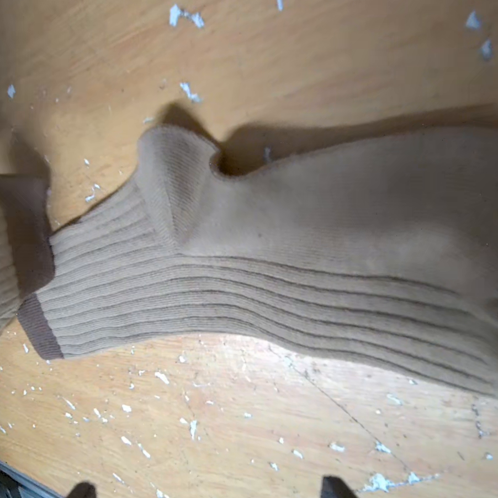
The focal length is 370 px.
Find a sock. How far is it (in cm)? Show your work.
Pixel: (441, 256)
Endpoints: (336, 358), (356, 141)
Apparent size = sqrt((356 - 336)^2 + (358 - 141)^2) = 218 px
Physical size ≈ 7.3 cm
Distance = focal length * physical size / apparent size = 370 * 7.3 / 218 = 12.4 cm
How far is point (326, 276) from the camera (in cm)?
13.7
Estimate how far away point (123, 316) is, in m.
0.211
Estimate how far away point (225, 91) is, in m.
0.137
